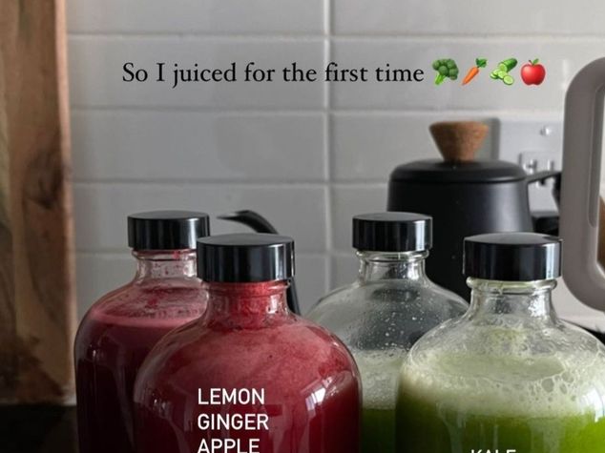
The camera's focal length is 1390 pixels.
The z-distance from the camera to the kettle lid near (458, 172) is 71.7 cm.
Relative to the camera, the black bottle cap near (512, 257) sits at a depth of 45.0 cm.
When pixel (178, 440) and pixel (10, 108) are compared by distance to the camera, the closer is pixel (178, 440).
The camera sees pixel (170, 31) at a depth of 82.4 cm.
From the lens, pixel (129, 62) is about 82.7 cm away.
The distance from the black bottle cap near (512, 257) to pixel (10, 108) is 44.1 cm.
